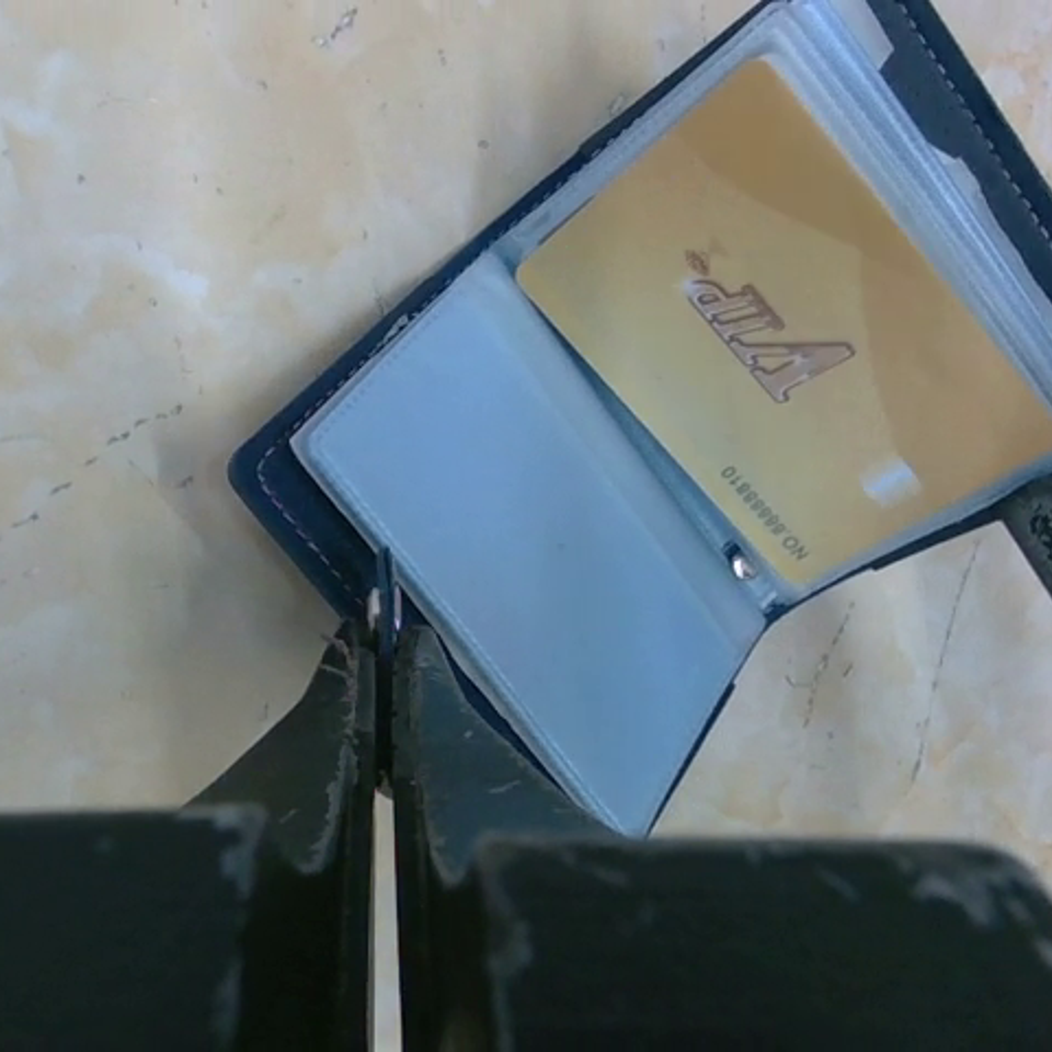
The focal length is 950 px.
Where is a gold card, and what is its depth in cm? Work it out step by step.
Position in the image: (737, 286)
Opposite edges: (636, 161), (923, 518)
Apparent size = √((923 - 636)² + (518 - 161)²) = 458 px
Physical size ≈ 8.5 cm
Depth = focal length × physical size / apparent size = 950 × 8.5 / 458 = 17.6 cm
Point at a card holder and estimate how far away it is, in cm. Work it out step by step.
Position in the image: (465, 454)
Opposite edges: (423, 615), (1039, 178)
Apparent size = √((1039 - 423)² + (615 - 178)²) = 755 px
Physical size ≈ 12.3 cm
Depth = focal length × physical size / apparent size = 950 × 12.3 / 755 = 15.5 cm
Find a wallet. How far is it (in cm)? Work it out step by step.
Position in the image: (730, 378)
Opposite edges: (540, 187), (823, 585)
Apparent size = √((823 - 540)² + (585 - 187)²) = 488 px
Physical size ≈ 9.6 cm
Depth = focal length × physical size / apparent size = 950 × 9.6 / 488 = 18.7 cm
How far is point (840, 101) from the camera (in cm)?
14.7
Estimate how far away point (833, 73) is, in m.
0.147
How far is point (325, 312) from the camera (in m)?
0.169
